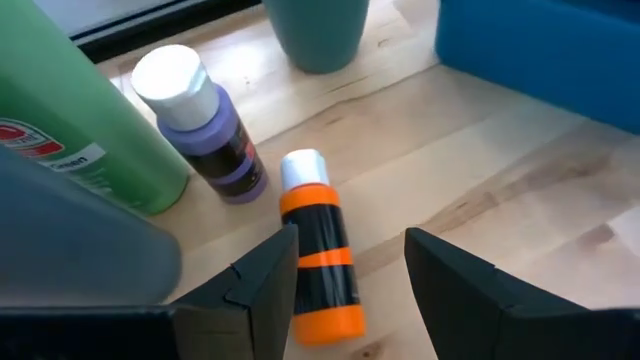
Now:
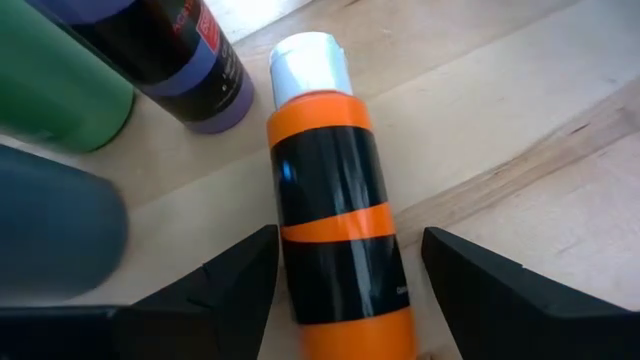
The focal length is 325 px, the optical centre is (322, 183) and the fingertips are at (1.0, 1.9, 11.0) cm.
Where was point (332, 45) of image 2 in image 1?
[317, 156]
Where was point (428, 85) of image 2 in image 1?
[375, 176]
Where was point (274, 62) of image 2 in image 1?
[283, 165]
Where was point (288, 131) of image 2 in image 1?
[292, 206]
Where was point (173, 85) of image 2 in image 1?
[227, 178]
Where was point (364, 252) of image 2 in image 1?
[335, 273]
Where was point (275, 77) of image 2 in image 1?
[284, 173]
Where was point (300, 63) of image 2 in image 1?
[299, 167]
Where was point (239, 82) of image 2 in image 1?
[260, 173]
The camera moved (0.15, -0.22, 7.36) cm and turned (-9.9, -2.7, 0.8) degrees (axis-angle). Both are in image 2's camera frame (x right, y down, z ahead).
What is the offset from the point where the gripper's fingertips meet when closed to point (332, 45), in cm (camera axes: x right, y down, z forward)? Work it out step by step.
Same point in image 1: (317, 156)
Lens distortion: small
Corrected for the turn = (317, 156) rotated by (9.9, 2.7, -0.8) degrees = (332, 98)
Disparity in y = 98 − 45 = 53 px
Pixels from centre = 98 − 183 = -85 px
Depth = (focal length × move down − pixels from centre × move ahead) ÷ disparity = (325 × (-0.22) − (-85) × 7.36) ÷ 53 = (-71.5 − (-625.6)) ÷ 53 = 554.1 ÷ 53 = 10.5 cm
Right of the camera = (x − centre x) × depth ÷ focal length = (332 − 322) × 10.5 ÷ 325 = 0.3 cm
Down from the camera = (y − centre y) × depth ÷ focal length = (45 − 183) × 10.5 ÷ 325 = -4.5 cm
From the fingertips = (right, down, depth) − fingertips = (0.3, -4.5, 10.5) − (1.0, 1.9, 11.0) = (-0.7, -6.4, -0.5) cm
Would closing now pinch that exact spot? no
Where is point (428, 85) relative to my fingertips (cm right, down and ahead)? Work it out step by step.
Same point in image 1: (375, 176)
Lens distortion: small
Corrected for the turn = (375, 176) rotated by (9.9, 2.7, -0.8) degrees = (392, 118)
Disparity in x = 392 − 428 = -36 px
Pixels from centre = 392 − 322 = 70 px
Depth = (focal length × move right − pixels from centre × move ahead) ÷ disparity = (325 × 0.15 − 70 × 7.36) ÷ (-36) = (48.75 − 515.2) ÷ (-36) = -466.45 ÷ (-36) = 13.0 cm
Right of the camera = (x − centre x) × depth ÷ focal length = (428 − 322) × 13.0 ÷ 325 = 4.2 cm
Down from the camera = (y − centre y) × depth ÷ focal length = (85 − 183) × 13.0 ÷ 325 = -3.9 cm
From the fingertips = (right, down, depth) − fingertips = (4.2, -3.9, 13.0) − (1.0, 1.9, 11.0) = (3.2, -5.8, 2.0) cm
Would closing now pinch that exact spot? no
